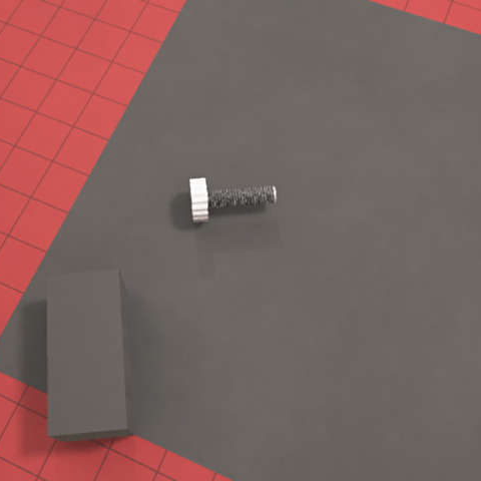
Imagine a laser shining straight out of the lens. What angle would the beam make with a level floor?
68°
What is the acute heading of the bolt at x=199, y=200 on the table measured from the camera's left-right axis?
6°
